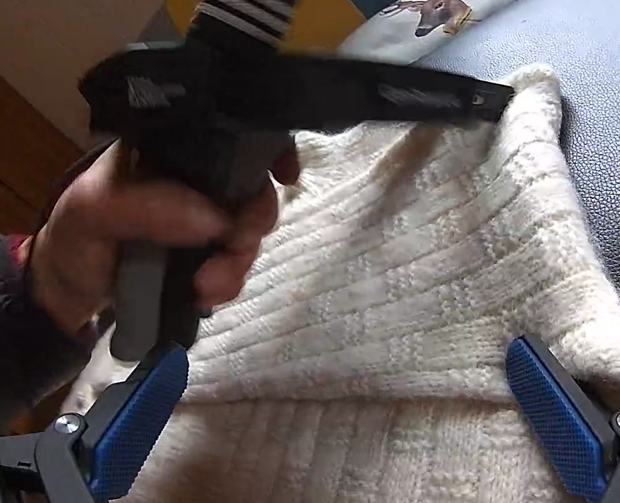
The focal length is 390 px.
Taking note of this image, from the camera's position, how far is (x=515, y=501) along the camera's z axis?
0.073 metres

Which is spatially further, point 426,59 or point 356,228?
point 426,59

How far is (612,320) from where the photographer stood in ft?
0.254

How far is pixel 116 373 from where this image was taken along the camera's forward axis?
0.317 m

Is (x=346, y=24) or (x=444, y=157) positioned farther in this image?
(x=346, y=24)

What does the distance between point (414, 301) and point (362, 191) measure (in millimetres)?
79

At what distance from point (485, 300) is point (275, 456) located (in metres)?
0.105

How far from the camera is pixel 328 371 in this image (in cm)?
14.8

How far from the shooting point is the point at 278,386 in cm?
16.5

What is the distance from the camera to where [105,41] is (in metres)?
1.078

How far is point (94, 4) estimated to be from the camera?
96.8 centimetres

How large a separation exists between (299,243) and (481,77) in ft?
0.514

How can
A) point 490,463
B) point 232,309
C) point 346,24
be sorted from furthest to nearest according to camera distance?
point 346,24 → point 232,309 → point 490,463

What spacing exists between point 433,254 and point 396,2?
65.4 centimetres

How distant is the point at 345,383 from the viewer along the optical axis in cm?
13.9

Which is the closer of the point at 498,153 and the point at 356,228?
the point at 498,153

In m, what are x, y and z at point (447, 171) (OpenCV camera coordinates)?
(0.058, -0.034, 0.153)

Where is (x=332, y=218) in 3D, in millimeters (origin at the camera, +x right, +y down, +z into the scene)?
(12, -18, 209)

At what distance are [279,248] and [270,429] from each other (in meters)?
0.108

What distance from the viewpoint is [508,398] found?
93 mm

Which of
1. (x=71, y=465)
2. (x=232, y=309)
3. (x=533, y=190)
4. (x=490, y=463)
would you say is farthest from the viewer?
(x=232, y=309)

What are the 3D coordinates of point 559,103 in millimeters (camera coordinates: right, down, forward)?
(109, -64, 133)

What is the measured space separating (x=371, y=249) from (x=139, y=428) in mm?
123
